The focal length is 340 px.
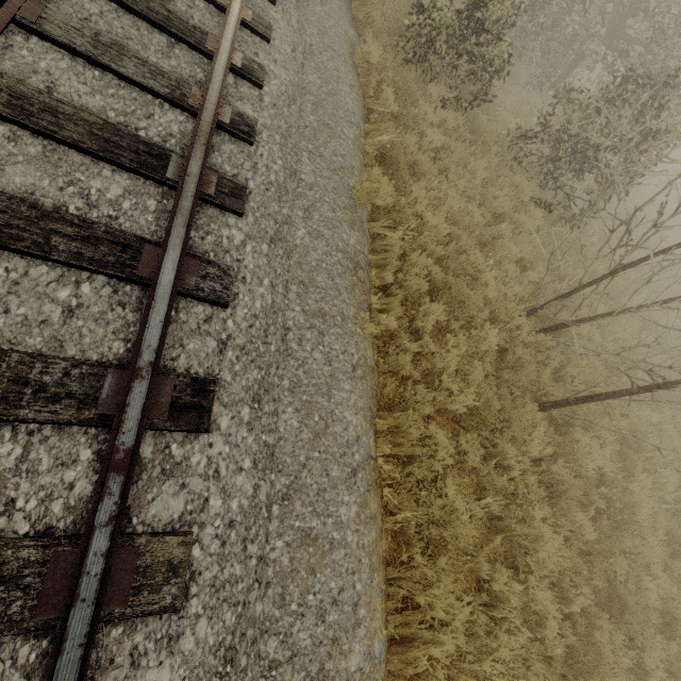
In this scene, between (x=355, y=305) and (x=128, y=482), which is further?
(x=355, y=305)

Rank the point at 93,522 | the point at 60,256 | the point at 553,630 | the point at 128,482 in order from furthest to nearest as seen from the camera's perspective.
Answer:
the point at 553,630
the point at 60,256
the point at 128,482
the point at 93,522

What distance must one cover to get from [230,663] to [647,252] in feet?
58.0

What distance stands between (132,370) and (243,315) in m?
0.93

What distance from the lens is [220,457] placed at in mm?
2369

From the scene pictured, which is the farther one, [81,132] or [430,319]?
[430,319]

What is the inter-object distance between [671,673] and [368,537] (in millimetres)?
6150

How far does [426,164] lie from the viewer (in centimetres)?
615

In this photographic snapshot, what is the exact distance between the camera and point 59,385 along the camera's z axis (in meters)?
1.99

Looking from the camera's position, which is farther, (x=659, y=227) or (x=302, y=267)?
(x=659, y=227)

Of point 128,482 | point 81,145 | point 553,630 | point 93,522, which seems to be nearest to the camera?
point 93,522

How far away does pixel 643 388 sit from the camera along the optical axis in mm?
4727

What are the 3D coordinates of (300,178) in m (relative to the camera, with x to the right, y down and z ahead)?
(-0.48, -1.94, 4.07)

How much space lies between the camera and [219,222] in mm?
3055

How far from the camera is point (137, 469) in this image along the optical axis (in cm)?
210

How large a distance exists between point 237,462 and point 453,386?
2829 mm

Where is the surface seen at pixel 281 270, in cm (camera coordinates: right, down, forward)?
(-58, -69, 336)

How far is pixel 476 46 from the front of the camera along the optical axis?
6.79 meters

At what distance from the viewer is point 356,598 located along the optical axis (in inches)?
106

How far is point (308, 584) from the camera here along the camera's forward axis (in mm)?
2518

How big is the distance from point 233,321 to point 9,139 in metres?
1.94

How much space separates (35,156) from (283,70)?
3314 millimetres

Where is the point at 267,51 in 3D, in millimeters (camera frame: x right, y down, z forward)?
(-936, -3709, 4371)
